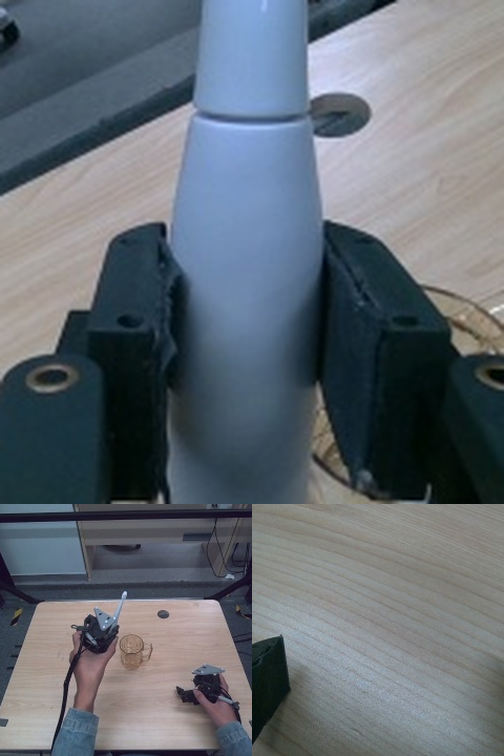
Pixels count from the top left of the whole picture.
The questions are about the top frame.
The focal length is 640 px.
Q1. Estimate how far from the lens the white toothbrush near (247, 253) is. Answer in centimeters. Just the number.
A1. 8.9

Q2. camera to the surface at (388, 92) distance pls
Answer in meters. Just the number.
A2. 0.459

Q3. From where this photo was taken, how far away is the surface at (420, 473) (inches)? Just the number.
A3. 3.2

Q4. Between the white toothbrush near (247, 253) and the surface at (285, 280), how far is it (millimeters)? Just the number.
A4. 7

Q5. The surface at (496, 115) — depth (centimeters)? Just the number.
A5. 42.9

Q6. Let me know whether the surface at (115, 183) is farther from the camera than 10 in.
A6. Yes

